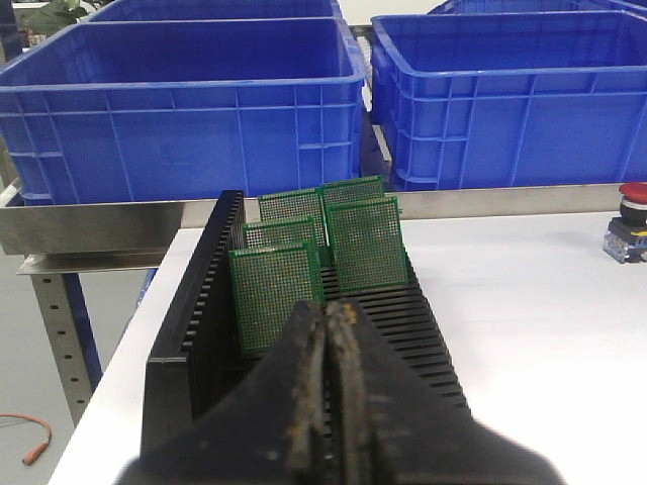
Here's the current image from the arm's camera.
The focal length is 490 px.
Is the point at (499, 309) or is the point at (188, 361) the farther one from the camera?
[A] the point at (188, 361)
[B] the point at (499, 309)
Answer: B
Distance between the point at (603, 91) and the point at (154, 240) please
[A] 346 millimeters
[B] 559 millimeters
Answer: B
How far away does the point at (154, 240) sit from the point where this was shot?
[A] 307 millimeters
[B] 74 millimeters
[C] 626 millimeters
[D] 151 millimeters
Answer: C
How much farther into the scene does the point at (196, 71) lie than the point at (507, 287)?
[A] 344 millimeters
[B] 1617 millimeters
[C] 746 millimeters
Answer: A
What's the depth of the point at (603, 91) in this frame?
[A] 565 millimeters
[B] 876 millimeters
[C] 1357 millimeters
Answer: A
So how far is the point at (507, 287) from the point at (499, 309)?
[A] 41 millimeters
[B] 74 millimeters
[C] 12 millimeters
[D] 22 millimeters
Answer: A
